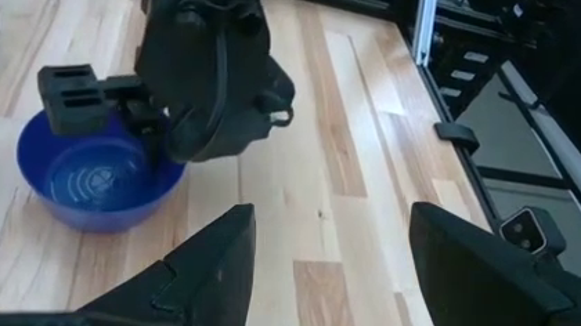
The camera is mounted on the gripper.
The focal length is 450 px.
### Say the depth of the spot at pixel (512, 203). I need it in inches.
81.0 in

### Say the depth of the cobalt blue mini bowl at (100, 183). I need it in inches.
14.8 in

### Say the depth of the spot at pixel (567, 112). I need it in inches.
99.8 in

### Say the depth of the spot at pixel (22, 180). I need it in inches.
14.0 in

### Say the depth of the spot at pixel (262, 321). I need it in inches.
13.5 in

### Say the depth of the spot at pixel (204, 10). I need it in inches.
7.7 in

